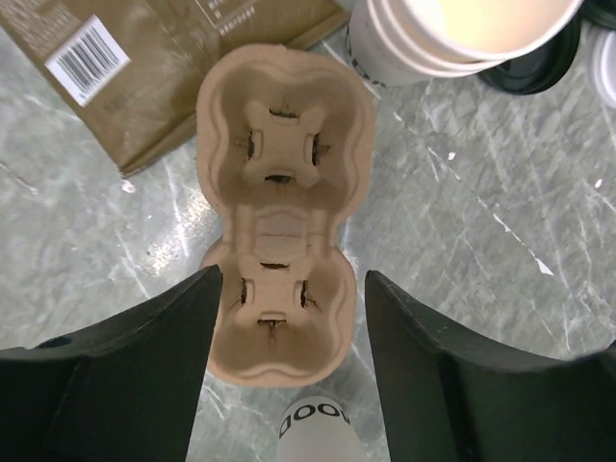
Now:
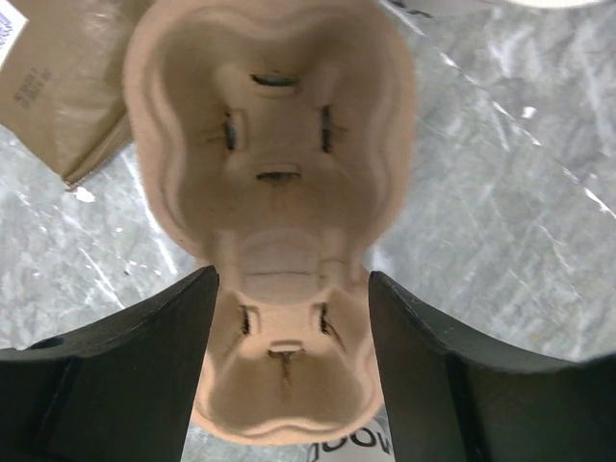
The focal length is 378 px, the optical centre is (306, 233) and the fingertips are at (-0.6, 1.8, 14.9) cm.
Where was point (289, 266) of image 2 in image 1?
[288, 231]
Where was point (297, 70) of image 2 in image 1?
[300, 108]
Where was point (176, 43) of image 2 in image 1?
[233, 80]
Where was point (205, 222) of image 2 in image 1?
[232, 198]
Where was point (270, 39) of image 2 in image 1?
[291, 84]
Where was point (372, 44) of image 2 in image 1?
[350, 94]
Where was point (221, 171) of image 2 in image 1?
[242, 171]
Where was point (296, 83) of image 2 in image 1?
[298, 117]
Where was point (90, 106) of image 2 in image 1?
[155, 119]
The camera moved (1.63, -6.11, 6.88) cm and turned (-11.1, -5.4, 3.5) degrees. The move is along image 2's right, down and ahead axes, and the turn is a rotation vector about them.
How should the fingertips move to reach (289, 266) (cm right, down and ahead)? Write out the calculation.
Match in image 1: (288, 231)
Lens distortion: small
Without the rotation = (288, 231) rotated by (11.1, 5.4, -3.5) degrees = (321, 157)
Parallax in y = 157 - 266 = -109 px
Pixels from centre = 157 - 233 = -76 px
Depth = (focal length * move down - pixels from centre * move ahead) / parallax = (378 * (-6.11) - (-76) * 6.88) / (-109) = (-2309.58 - (-522.88)) / (-109) = -1786.7 / (-109) = 16.4 cm
Right of the camera = (x - centre x) * depth / focal length = (289 - 306) * 16.4 / 378 = -0.7 cm
Down from the camera = (y - centre y) * depth / focal length = (266 - 233) * 16.4 / 378 = 1.4 cm
Offset = (right, down, depth) - fingertips = (-0.7, 1.4, 16.4) - (-0.6, 1.8, 14.9) = (-0.1, -0.4, 1.5) cm
Is that point where the fingertips would close? maybe
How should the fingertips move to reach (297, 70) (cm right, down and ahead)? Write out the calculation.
Match in image 1: (300, 108)
Lens distortion: small
Without the rotation = (300, 108) rotated by (11.1, 5.4, -3.5) degrees = (326, 19)
Parallax in y = 19 - 70 = -51 px
Pixels from centre = 19 - 233 = -214 px
Depth = (focal length * move down - pixels from centre * move ahead) / parallax = (378 * (-6.11) - (-214) * 6.88) / (-51) = (-2309.58 - (-1472.32)) / (-51) = -837.26 / (-51) = 16.4 cm
Right of the camera = (x - centre x) * depth / focal length = (297 - 306) * 16.4 / 378 = -0.4 cm
Down from the camera = (y - centre y) * depth / focal length = (70 - 233) * 16.4 / 378 = -7.1 cm
Offset = (right, down, depth) - fingertips = (-0.4, -7.1, 16.4) - (-0.6, 1.8, 14.9) = (0.2, -8.9, 1.5) cm
Is that point where the fingertips would close? no
